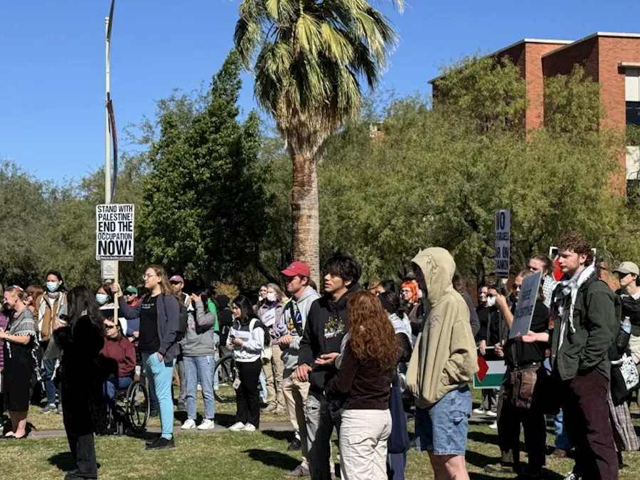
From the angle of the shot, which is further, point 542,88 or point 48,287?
point 542,88

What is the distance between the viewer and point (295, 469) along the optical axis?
33.5 ft

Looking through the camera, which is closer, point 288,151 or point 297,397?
point 297,397

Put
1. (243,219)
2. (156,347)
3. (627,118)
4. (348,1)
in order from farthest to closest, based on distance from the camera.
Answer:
1. (627,118)
2. (243,219)
3. (348,1)
4. (156,347)

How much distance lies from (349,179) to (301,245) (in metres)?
13.8

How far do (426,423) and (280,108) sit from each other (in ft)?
55.4

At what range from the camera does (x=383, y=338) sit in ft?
22.6

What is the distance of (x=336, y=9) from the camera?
2425cm

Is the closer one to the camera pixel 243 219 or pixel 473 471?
pixel 473 471

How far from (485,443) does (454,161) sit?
19970 millimetres

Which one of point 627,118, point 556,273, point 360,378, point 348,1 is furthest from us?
point 627,118

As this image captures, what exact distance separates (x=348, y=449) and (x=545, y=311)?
3228 mm

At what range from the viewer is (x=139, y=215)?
136ft

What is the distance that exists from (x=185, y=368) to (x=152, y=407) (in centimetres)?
121

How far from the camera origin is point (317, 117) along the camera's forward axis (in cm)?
2384

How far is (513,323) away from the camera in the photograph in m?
8.57

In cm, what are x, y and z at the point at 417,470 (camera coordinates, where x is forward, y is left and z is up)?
(1031, -97, -229)

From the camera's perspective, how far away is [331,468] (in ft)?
29.9

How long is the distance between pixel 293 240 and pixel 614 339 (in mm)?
16289

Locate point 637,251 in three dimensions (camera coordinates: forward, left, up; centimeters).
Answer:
(3393, -1033, -36)

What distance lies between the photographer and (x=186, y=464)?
1075cm

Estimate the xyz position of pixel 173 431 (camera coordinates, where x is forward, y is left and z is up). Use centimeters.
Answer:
(1291, 185, -240)

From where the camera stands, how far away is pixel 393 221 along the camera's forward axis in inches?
1262
